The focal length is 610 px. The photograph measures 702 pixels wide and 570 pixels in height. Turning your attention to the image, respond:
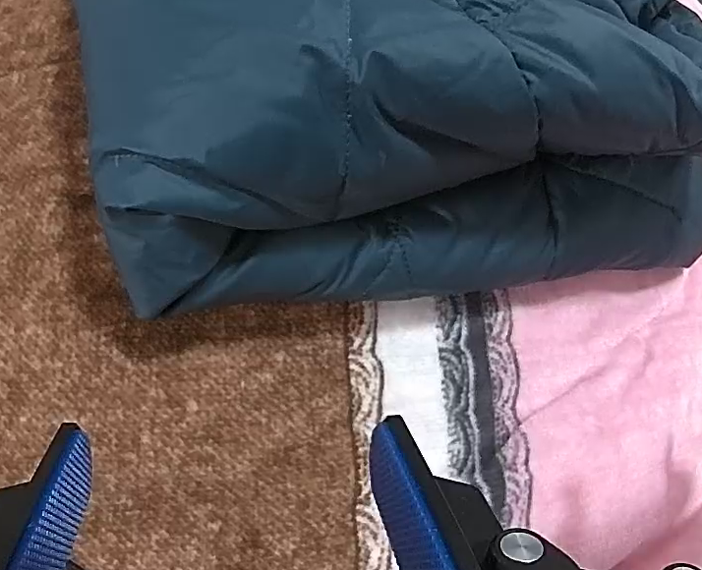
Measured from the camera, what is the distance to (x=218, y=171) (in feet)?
0.519

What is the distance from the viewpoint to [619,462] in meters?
0.234

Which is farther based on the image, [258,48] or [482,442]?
[482,442]

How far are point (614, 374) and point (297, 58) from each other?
195mm

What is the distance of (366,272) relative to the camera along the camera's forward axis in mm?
204

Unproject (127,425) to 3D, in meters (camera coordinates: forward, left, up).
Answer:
(0.192, 0.075, -0.048)

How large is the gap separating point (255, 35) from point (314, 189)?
0.153ft

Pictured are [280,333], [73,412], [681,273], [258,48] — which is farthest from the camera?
[681,273]

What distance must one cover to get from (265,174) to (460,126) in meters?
0.058

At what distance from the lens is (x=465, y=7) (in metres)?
0.163

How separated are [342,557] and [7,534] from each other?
0.145 metres

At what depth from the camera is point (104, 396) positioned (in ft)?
0.635

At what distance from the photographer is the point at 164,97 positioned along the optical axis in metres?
0.157

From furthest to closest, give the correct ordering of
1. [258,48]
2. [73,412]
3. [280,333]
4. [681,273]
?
[681,273] > [280,333] > [73,412] > [258,48]

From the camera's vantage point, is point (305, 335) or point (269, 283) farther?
point (305, 335)

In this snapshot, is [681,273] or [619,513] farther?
[681,273]

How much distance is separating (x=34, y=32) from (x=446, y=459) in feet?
0.917

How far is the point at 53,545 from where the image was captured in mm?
81

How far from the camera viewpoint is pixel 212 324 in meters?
0.219

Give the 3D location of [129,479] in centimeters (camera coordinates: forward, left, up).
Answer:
(18.4, 7.2, -6.6)

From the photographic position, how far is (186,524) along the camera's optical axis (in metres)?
0.183

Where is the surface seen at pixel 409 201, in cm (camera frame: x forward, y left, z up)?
(20.8, -2.1, 2.9)
